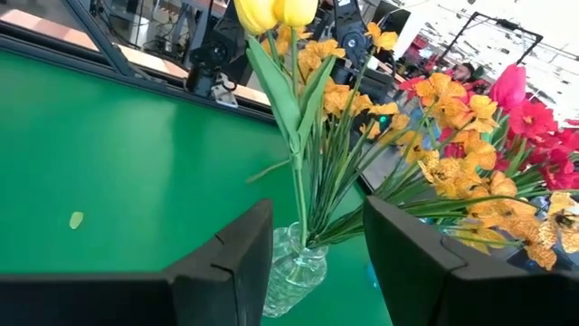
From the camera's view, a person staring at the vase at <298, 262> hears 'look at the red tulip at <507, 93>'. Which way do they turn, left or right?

Right

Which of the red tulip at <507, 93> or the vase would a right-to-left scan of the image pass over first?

The red tulip

